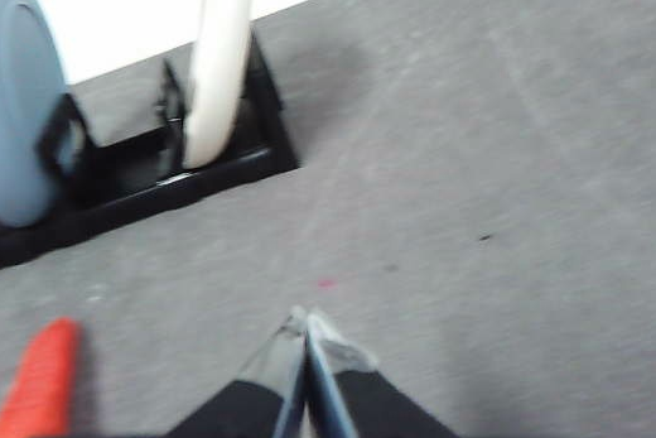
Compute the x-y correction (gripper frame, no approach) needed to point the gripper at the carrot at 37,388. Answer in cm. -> 14.0 centimetres to the left; 11.7 centimetres down
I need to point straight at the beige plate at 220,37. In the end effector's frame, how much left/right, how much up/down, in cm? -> 5.2 centimetres to the left; 5.0 centimetres up
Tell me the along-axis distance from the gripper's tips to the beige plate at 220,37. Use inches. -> 9.5 inches
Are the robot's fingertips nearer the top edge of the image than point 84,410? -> yes
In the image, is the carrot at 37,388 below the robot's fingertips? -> yes
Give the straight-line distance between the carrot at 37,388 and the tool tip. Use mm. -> 223 millimetres
